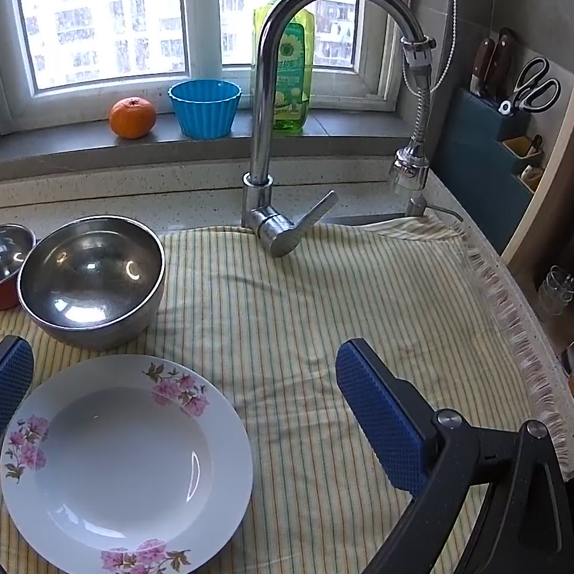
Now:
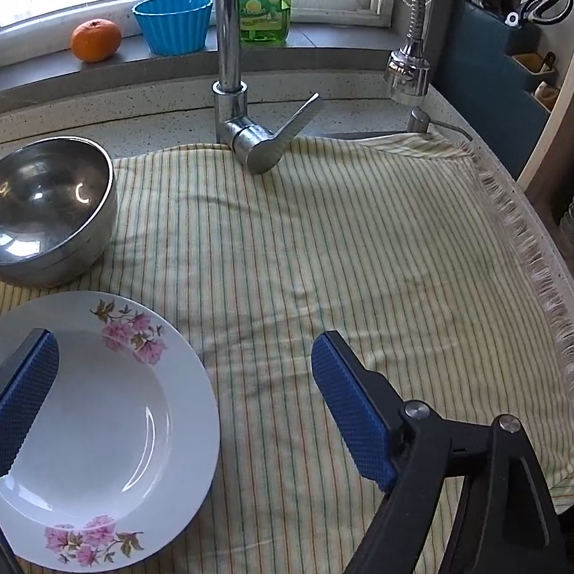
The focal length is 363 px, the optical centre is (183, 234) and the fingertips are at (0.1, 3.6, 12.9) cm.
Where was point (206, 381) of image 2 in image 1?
[242, 429]
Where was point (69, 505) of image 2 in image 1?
[122, 532]
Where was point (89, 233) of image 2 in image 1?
[146, 308]
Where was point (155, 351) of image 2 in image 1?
[199, 406]
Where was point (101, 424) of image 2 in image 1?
[150, 465]
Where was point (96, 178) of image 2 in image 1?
[144, 257]
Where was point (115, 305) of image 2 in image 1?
[164, 367]
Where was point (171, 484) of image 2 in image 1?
[212, 511]
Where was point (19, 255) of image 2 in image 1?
[79, 321]
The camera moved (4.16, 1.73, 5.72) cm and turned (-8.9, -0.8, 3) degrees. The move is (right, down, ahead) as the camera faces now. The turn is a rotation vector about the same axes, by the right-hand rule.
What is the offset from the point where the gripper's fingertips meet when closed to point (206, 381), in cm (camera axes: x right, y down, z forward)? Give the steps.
In image 1: (242, 429)
Lens distortion: too large to triangulate
Estimated depth ~ 21.2 cm
Right of the camera ~ 1.5 cm
Down from the camera ~ 9.2 cm
From the fingertips = (right, down, depth) - fingertips = (1.5, 9.2, 21.2) - (0.1, 3.6, 12.9) = (1.4, 5.6, 8.3) cm
Is that point where the fingertips would close? no
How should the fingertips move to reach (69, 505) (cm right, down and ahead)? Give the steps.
In image 1: (122, 532)
Lens distortion: too large to triangulate
Estimated depth ~ 18.0 cm
Right of the camera ~ -7.5 cm
Down from the camera ~ 17.8 cm
From the fingertips = (right, down, depth) - fingertips = (-7.5, 17.8, 18.0) - (0.1, 3.6, 12.9) = (-7.6, 14.2, 5.1) cm
Is that point where the fingertips would close? no
